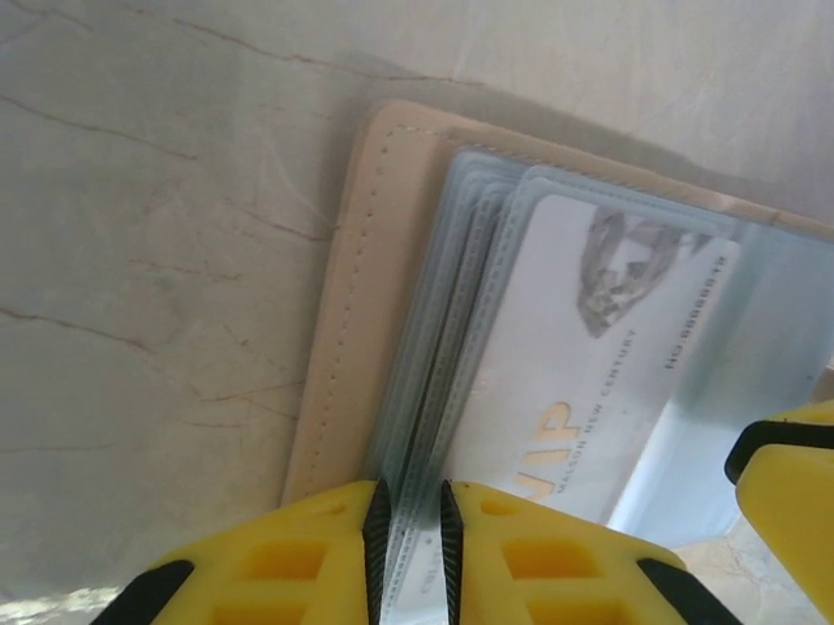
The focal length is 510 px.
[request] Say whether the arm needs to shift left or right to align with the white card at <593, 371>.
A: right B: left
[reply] A
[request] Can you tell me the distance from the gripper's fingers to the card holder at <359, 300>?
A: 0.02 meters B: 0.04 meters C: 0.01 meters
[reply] B
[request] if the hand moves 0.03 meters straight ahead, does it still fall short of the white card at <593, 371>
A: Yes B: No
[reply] B
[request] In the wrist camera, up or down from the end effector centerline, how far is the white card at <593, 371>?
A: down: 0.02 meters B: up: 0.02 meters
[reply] B
